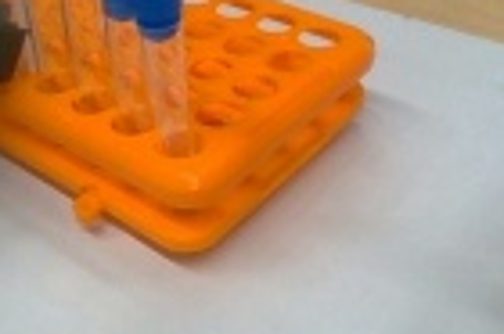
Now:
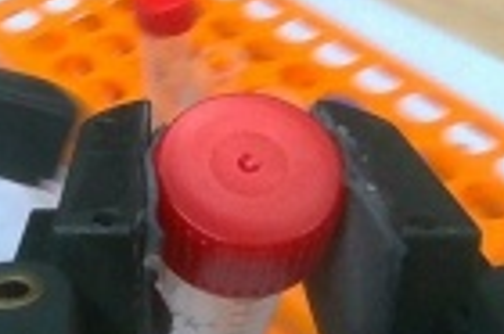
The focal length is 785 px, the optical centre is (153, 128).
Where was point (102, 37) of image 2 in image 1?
out of view
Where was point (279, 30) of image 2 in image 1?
out of view
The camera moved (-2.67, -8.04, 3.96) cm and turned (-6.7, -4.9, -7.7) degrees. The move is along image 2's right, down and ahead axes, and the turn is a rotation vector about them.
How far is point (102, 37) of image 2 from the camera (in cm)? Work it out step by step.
In image 1: out of view, so can't triangulate
Depth ~ 34.9 cm
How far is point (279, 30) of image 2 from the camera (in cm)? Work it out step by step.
In image 1: out of view, so can't triangulate
Depth ~ 35.1 cm
